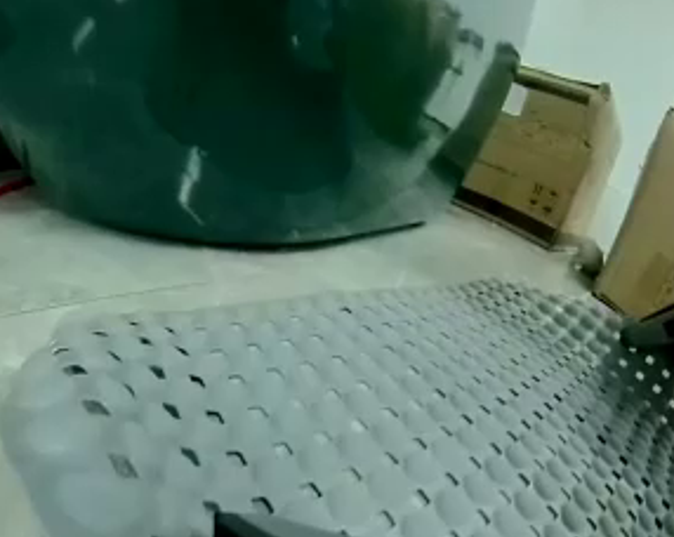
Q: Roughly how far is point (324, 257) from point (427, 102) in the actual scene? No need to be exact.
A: Somewhere around 23cm.
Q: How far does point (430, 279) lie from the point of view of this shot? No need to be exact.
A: Roughly 51cm from the viewpoint.
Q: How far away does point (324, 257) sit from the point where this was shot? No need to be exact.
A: Looks like 45cm.
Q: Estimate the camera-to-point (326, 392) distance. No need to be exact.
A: I'd say 19cm.
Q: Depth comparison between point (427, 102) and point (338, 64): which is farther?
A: That would be point (427, 102).
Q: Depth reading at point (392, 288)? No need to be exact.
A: I'd estimate 42cm.
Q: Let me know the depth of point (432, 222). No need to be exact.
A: Maybe 89cm.
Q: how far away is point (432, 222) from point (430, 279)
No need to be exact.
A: Straight line: 41cm.
